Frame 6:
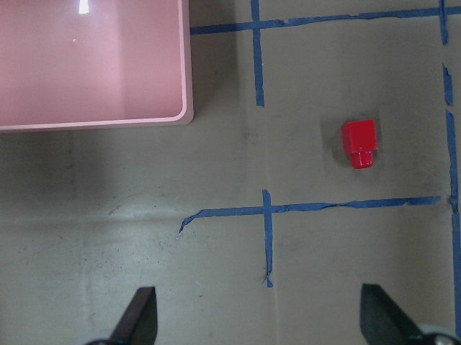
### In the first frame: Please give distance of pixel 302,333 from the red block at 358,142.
25.5 cm

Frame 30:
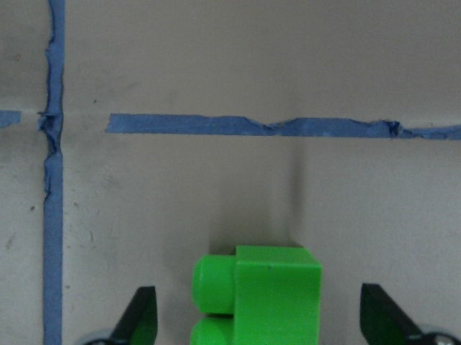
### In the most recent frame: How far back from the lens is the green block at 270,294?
14.6 cm

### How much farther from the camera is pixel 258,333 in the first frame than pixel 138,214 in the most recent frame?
26.1 cm

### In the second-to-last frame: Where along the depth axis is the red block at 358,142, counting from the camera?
39.7 cm

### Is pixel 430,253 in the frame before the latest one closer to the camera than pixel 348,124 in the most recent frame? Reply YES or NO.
NO

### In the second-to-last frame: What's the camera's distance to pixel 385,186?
42.8 cm

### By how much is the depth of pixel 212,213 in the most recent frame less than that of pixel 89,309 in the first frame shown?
27.0 cm

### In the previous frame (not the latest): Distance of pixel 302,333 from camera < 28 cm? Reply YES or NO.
NO

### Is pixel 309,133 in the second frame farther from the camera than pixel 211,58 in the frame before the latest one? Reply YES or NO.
NO

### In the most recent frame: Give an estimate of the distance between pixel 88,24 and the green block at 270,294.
16.2 cm

